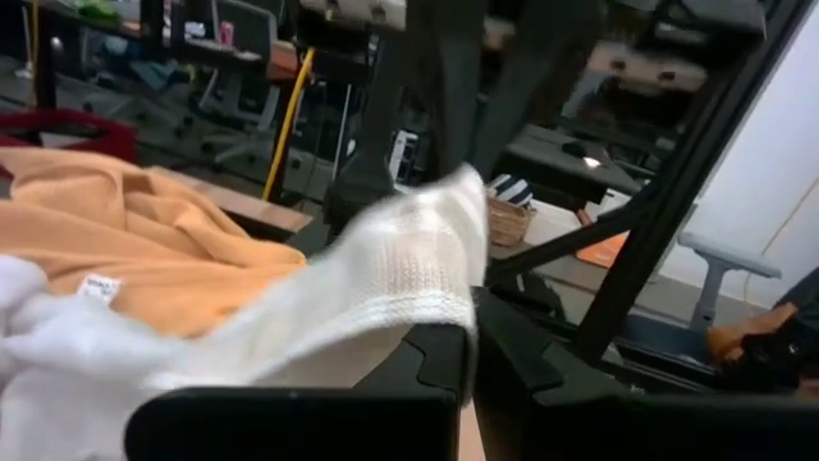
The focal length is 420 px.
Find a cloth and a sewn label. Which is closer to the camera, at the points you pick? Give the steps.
Cloth: at (100, 218), depth ≈ 43.7 cm
Sewn label: at (95, 281), depth ≈ 38.6 cm
Comparison: 38.6 < 43.7
Closer to the camera: sewn label
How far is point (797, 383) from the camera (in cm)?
51.7
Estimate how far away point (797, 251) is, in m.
2.513
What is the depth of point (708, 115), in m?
0.420
